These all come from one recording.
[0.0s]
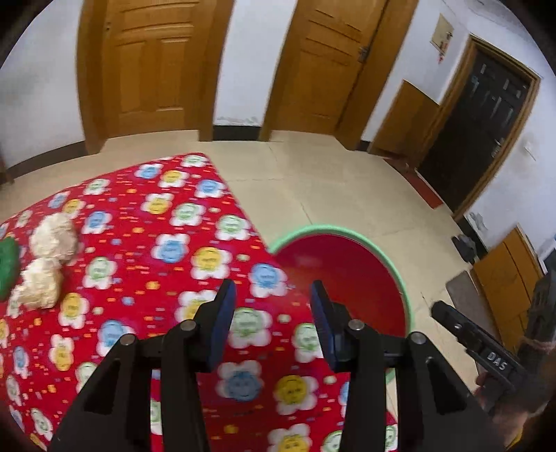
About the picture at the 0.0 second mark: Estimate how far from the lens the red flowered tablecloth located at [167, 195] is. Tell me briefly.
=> That's 24.9 cm.
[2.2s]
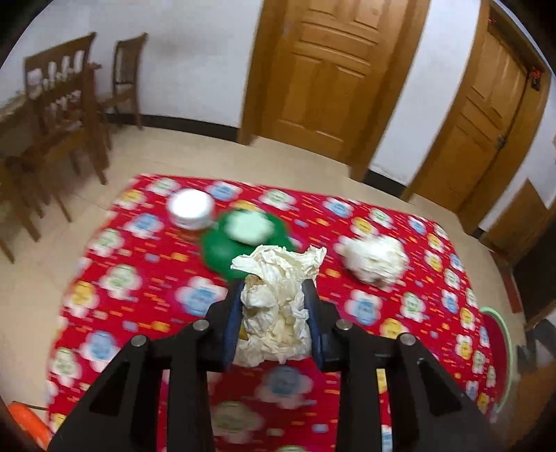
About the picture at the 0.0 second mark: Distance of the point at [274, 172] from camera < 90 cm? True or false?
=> false
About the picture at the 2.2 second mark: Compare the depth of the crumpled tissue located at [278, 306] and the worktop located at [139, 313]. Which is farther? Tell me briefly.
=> It would be the worktop.
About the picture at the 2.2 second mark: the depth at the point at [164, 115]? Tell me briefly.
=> 144.7 cm or so.
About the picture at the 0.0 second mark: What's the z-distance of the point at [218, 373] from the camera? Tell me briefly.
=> It's roughly 13.9 cm from the lens.
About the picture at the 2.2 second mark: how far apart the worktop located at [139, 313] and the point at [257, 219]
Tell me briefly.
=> 14.1 cm or so.
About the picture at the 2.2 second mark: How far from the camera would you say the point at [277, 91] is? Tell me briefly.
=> Its depth is about 135.2 cm.
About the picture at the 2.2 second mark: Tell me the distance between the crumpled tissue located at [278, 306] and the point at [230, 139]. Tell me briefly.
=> My estimate is 162.8 cm.
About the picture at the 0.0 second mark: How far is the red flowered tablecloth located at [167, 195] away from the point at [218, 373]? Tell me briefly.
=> Approximately 21.6 cm.
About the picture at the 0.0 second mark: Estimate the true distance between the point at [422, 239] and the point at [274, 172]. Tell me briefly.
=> About 114.0 cm apart.
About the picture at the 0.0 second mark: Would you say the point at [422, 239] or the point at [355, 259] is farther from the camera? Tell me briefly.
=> The point at [422, 239] is the farther one.
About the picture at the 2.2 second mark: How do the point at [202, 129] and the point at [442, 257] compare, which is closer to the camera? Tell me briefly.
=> Should be the point at [442, 257].
